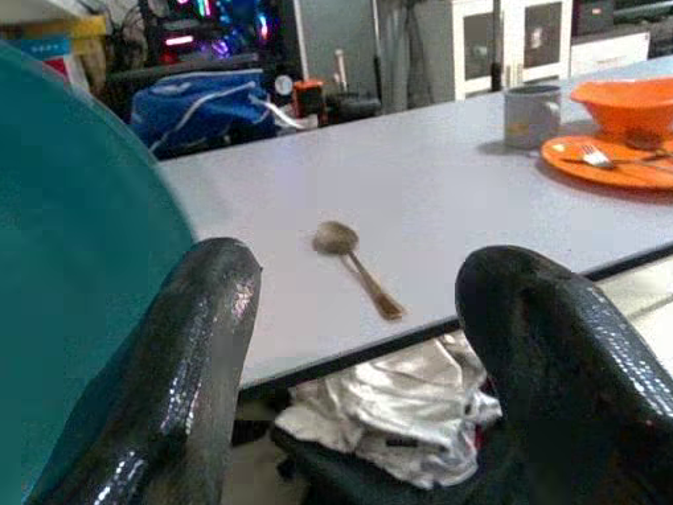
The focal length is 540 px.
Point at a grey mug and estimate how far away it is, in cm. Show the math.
Pixel: (532, 113)
Edges: (504, 116), (561, 116)
Size in the image = 561 − 504 = 57 px
Actual size ≈ 7.5 cm
Distance = focal length × actual size / size in the image = 540 × 7.5 / 57 = 71.1 cm
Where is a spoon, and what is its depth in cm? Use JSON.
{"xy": [355, 262], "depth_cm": 49.7}
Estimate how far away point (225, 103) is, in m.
1.051
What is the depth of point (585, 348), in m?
0.065
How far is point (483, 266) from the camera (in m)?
0.094
